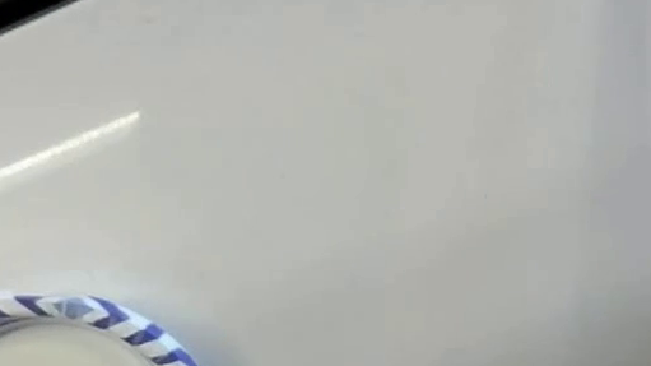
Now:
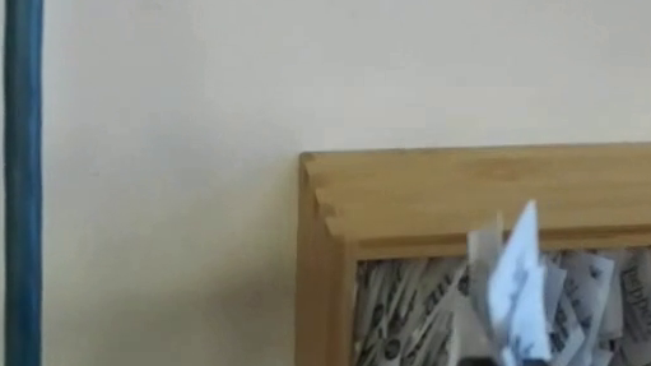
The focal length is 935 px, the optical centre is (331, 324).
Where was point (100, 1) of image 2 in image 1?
out of view
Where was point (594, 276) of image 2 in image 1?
out of view
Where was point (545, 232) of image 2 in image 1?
out of view
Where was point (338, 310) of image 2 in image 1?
out of view
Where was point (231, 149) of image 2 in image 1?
out of view
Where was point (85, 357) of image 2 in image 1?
out of view
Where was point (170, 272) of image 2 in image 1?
out of view
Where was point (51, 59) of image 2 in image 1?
out of view
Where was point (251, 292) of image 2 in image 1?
out of view
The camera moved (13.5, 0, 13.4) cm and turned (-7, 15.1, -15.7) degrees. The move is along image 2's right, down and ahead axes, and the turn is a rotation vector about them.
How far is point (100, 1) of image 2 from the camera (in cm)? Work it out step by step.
In image 1: out of view, so can't triangulate
Depth by eye: about 27.6 cm
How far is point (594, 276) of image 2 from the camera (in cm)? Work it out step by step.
In image 1: out of view, so can't triangulate
Depth by eye: about 29.5 cm
